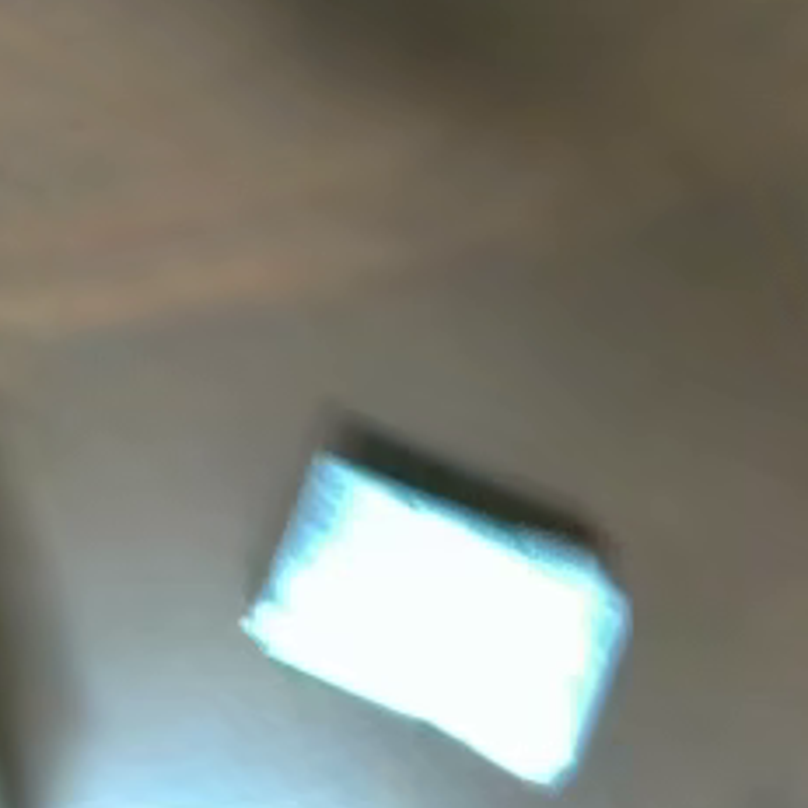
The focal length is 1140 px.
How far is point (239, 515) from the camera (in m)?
0.341
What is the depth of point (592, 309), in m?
0.348
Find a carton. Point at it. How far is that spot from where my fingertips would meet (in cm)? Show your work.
Where the fingertips would meet: pixel (284, 723), depth ≈ 9.5 cm
Carton: pixel (438, 606), depth ≈ 33.7 cm
Forward = object depth − fingertip depth = 33.7 − 9.5 = 24.2 cm
Right of the fingertips ≈ 4.5 cm
Down from the fingertips ≈ 5.4 cm
Distance = √(forward² + right² + down²) = √(24.2² + 4.5² + 5.4²) = 25.2 cm
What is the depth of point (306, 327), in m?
0.347
